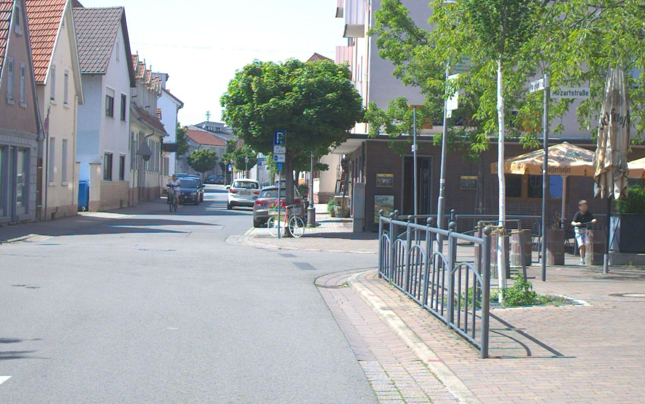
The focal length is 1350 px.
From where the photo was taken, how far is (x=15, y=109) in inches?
1530

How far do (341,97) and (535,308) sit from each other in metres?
22.6

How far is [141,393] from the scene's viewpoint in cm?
920

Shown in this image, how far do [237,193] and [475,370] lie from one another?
57828 mm

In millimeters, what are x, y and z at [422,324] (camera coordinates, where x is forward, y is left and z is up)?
(13490, -1000, -1217)

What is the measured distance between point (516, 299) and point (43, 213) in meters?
29.9

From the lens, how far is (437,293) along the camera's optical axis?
14716 mm

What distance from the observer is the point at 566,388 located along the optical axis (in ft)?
30.6

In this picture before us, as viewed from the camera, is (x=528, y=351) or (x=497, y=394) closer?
(x=497, y=394)

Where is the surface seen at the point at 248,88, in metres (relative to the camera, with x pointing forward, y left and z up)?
(38.64, 2.13, 3.23)

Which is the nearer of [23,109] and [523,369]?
[523,369]

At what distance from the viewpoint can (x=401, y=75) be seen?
40.4 m

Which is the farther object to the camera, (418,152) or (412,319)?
(418,152)

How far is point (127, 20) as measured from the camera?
6036 centimetres

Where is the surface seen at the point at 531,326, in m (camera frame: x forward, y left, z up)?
(13.33, -2.06, -1.21)

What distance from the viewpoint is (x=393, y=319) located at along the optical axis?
14.5m

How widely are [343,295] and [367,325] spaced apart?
4.56m

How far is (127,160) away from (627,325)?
163 feet

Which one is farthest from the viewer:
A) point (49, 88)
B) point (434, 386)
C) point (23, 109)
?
point (49, 88)

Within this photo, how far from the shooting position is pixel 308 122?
122ft

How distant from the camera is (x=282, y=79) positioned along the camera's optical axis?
37319 millimetres

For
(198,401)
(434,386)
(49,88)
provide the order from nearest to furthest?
(198,401) < (434,386) < (49,88)

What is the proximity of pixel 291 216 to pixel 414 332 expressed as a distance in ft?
85.0
